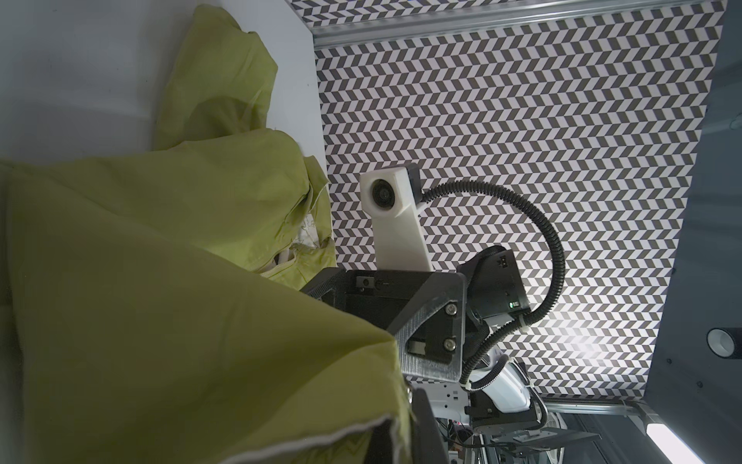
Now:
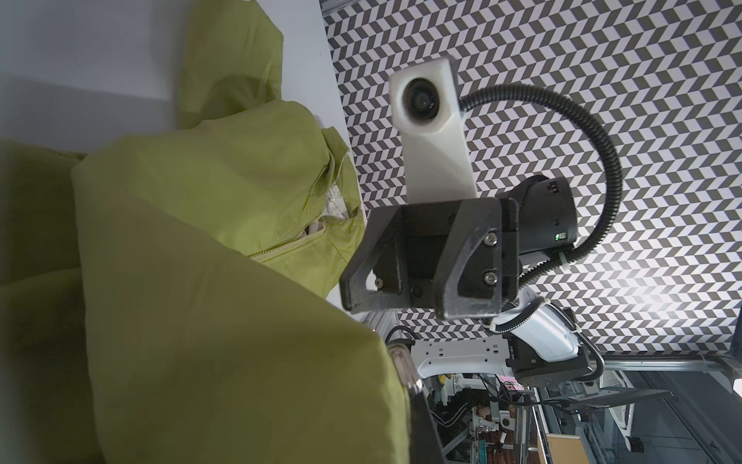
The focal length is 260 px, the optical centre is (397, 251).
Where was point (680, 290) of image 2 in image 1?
[607, 341]
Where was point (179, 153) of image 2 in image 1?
[154, 174]
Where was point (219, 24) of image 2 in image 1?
[216, 50]
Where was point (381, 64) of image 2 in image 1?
[366, 104]
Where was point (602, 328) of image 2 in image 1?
[545, 372]
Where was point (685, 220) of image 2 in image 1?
[613, 281]
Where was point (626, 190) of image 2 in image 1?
[568, 250]
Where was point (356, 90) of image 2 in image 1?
[338, 123]
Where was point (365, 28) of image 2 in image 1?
[353, 69]
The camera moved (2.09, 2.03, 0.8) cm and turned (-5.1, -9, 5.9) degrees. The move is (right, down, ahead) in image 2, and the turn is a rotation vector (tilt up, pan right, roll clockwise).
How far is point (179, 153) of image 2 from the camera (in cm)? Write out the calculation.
Match in image 1: (154, 174)
Lens distortion: small
With the camera's turn undone = (154, 174) rotated by (5.1, 9, -5.9) degrees = (210, 181)
Shift in x = 210 − 179 = 31 px
Pixels from centre = 210 − 397 = -187 px
Depth = (focal length × move right − pixels from centre × move ahead) ÷ shift = (260 × 2.09 − (-187) × 0.8) ÷ 31 = (543.4 − (-149.6)) ÷ 31 = 693 ÷ 31 = 22.4 cm
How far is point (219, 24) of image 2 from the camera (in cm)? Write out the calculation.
Match in image 1: (216, 50)
Lens distortion: small, but non-square pixels can throw off triangulation
Depth ≈ 27.3 cm
